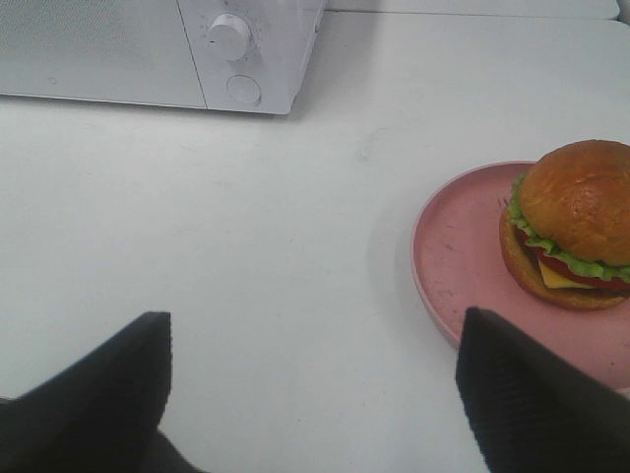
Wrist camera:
The fingertips lie closer to one of the round pink plate at pixel x=458, y=247 and the burger at pixel x=576, y=222: the burger.
